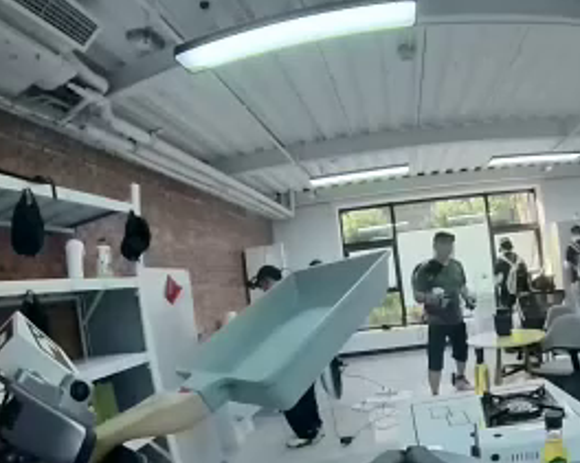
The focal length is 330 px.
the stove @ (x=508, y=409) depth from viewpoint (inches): 25
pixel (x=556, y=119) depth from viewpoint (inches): 116
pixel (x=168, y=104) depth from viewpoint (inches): 113
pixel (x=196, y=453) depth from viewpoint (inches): 82
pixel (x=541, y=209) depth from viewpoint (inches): 151
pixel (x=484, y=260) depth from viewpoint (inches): 159
